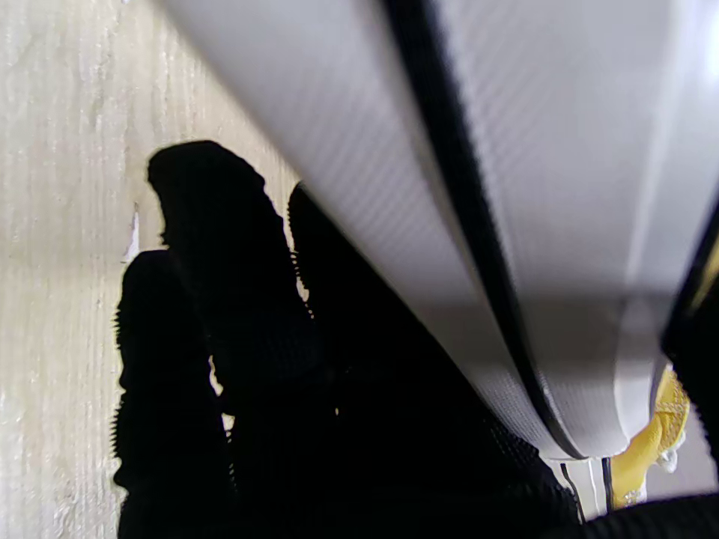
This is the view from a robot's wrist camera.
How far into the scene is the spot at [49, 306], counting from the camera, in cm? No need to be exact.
17 cm
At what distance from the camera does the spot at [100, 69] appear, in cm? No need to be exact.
20 cm
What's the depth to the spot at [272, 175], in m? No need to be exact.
0.31 m
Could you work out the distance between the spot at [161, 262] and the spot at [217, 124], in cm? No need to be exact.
19 cm
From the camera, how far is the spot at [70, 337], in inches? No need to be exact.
7 in
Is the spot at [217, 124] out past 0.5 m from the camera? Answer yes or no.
no
